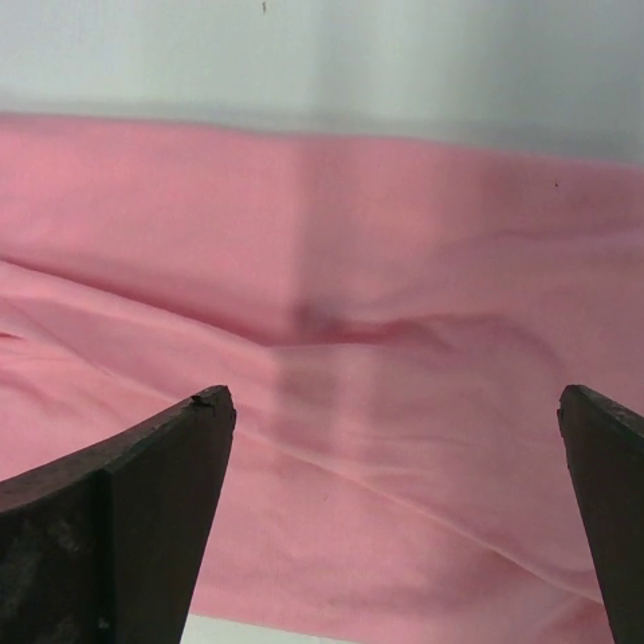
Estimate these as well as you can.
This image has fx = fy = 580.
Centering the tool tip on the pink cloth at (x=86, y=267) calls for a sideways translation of 130 millimetres left.
